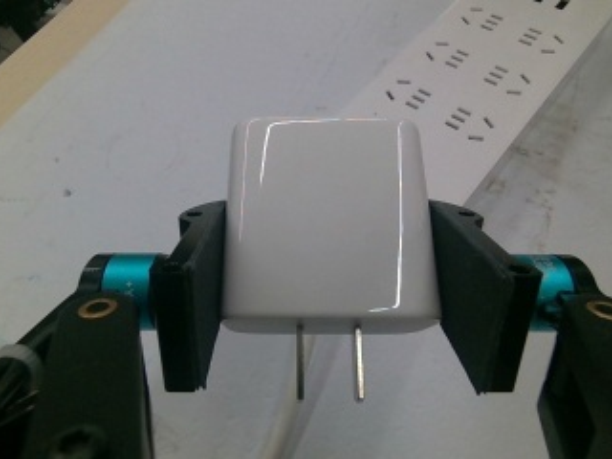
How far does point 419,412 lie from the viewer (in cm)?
18.5

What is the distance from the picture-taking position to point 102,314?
6.7cm

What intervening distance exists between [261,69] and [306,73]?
0.114 feet

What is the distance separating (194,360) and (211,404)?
0.429ft

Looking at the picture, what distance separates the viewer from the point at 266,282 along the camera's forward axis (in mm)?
92

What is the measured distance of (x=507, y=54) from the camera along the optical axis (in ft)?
0.828

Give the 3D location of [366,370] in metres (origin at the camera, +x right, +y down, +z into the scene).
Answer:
(0.028, 0.066, 0.196)

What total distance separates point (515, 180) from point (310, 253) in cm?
19.3

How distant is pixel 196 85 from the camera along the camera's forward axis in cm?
30.1

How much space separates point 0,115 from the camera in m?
0.309

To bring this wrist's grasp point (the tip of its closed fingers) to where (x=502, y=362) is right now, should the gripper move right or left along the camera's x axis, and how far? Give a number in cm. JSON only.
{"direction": "right", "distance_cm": 3.0}

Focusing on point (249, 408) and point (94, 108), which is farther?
point (94, 108)

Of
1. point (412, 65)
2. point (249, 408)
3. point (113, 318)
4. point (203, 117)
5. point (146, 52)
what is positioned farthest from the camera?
point (146, 52)

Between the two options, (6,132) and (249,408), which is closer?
(249,408)

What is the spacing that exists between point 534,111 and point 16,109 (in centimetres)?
35.9

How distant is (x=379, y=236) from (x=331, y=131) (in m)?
0.029

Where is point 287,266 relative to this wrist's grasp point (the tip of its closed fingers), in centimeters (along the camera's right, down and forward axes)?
(-0.9, 0.1, -2.1)

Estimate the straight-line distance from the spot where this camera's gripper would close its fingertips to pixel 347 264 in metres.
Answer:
0.022

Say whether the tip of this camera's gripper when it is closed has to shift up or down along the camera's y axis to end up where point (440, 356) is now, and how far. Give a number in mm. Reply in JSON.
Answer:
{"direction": "down", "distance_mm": 52}

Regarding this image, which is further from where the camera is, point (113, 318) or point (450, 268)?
point (450, 268)

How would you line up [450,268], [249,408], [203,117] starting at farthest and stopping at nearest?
[203,117], [249,408], [450,268]

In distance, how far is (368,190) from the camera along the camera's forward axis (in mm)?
99

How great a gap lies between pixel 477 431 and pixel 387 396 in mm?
39

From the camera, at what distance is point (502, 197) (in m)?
0.237

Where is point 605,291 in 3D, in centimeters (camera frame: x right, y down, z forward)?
(14.6, 3.0, 20.7)

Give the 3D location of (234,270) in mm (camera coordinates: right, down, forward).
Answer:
(-16, 9, 94)

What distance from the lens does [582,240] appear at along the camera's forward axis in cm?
22.2
